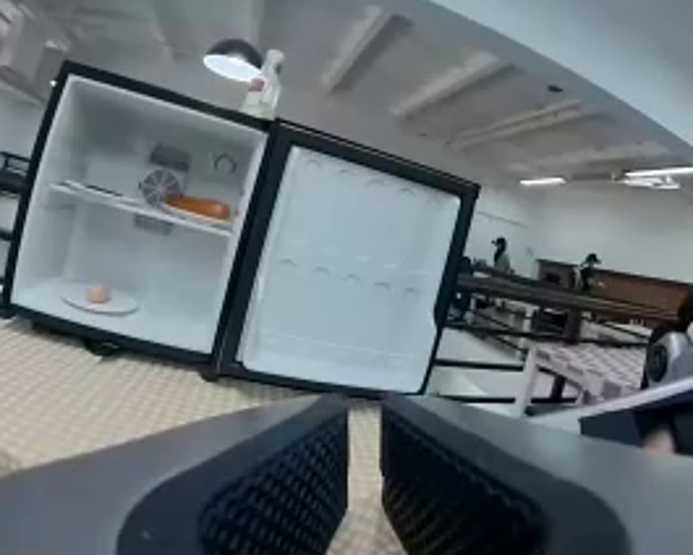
Locate a fridge and estimate the distance from the camera (feet).
Answer: (239, 268), 2.2 ft
